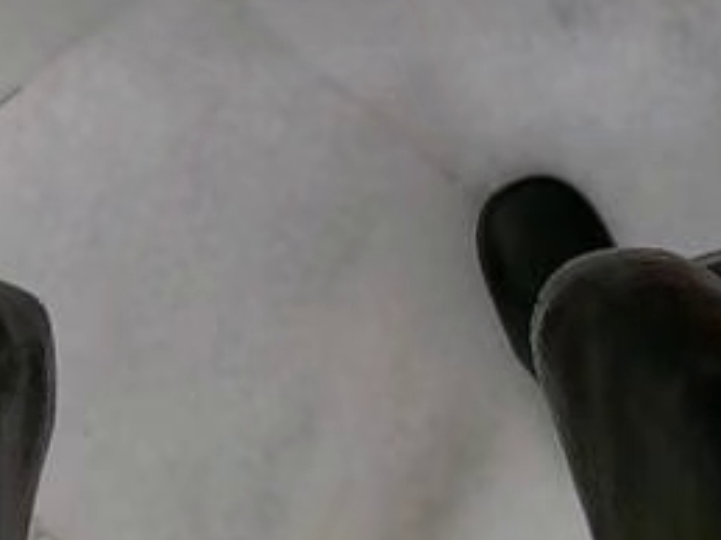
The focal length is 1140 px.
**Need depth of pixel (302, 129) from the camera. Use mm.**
634 millimetres.

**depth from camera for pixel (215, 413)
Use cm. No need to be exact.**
66 centimetres.

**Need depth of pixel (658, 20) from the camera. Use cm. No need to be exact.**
62 centimetres.

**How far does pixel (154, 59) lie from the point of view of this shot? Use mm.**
629 millimetres.

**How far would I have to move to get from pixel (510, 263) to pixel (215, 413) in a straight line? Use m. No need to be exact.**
0.19 metres.

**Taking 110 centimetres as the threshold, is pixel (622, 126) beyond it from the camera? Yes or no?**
No.

